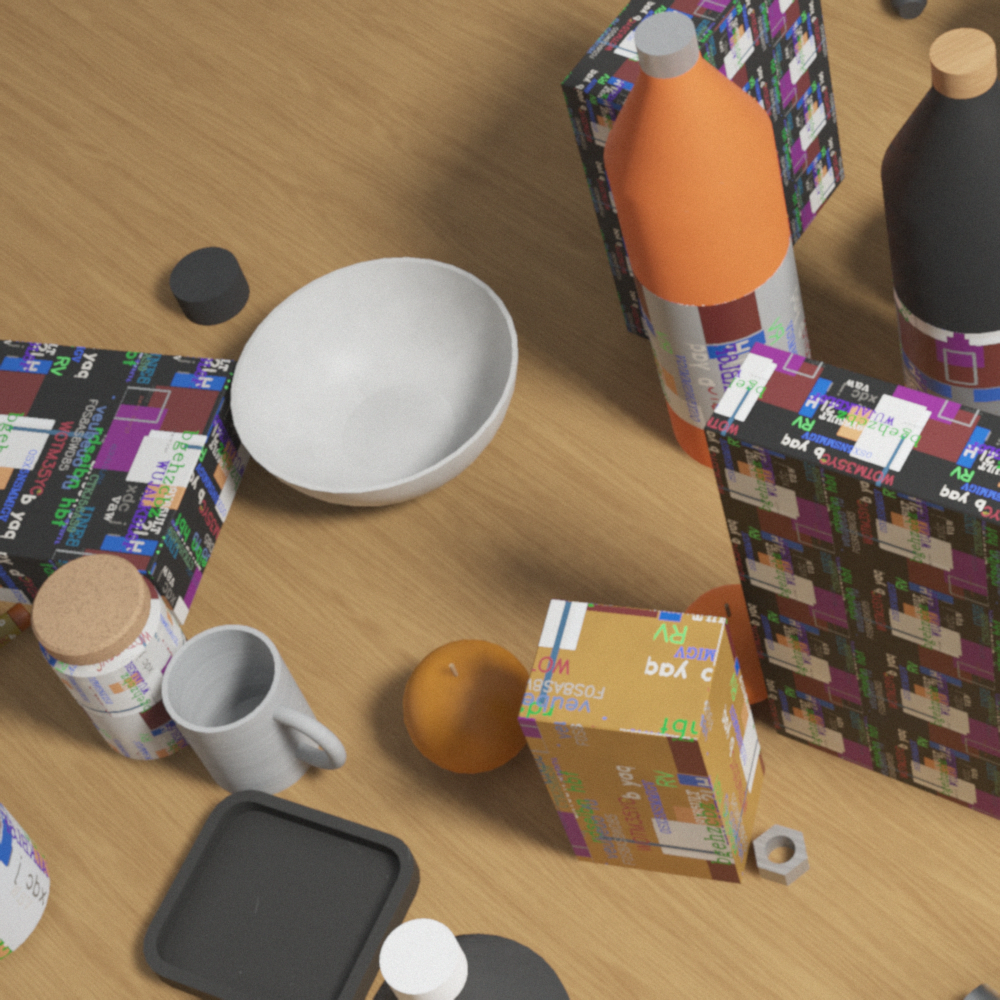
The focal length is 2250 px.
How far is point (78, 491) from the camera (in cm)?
134.5
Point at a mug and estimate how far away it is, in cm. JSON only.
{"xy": [230, 691], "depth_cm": 128.8}
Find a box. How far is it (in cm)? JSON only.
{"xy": [645, 738], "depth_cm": 105.9}
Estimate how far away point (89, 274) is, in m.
1.53
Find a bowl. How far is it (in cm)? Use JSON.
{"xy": [377, 381], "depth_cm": 141.5}
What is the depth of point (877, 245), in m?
1.40
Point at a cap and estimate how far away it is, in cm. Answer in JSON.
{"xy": [209, 286], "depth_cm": 146.6}
